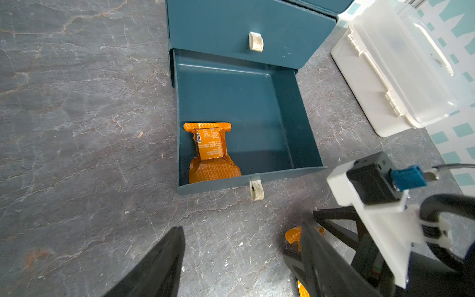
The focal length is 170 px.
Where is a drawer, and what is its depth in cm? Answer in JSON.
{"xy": [210, 26], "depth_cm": 17.2}
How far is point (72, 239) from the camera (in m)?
0.164
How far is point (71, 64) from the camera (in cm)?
22.4
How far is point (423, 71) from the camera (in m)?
0.304
